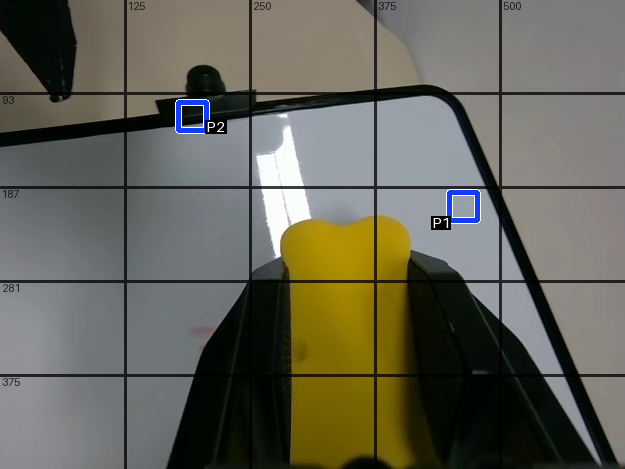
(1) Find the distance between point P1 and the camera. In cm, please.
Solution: 12.3 cm.
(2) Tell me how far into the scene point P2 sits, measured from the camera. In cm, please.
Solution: 12.5 cm.
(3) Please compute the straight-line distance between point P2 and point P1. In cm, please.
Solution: 9.2 cm.
